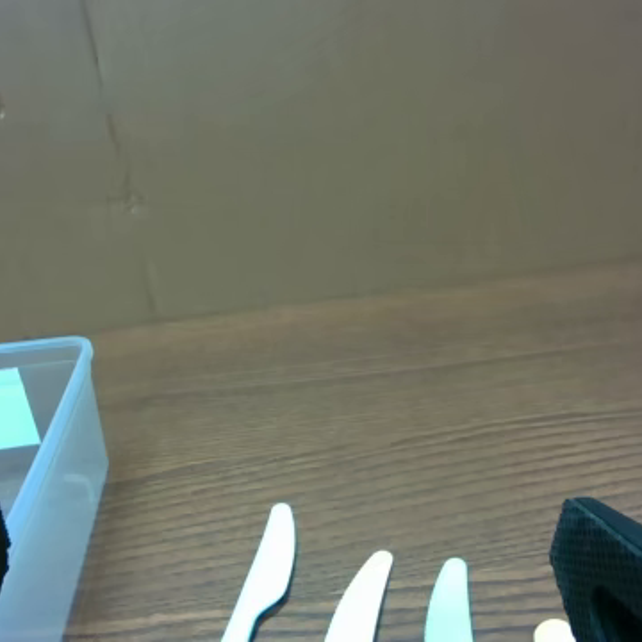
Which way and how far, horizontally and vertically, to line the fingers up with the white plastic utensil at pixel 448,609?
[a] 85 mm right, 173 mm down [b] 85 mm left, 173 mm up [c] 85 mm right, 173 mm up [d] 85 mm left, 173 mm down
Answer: a
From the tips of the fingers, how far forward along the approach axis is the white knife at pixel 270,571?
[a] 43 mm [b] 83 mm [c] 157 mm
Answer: c
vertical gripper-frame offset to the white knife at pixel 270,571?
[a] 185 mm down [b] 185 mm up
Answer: a
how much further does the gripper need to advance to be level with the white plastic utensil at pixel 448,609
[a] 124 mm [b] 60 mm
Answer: a
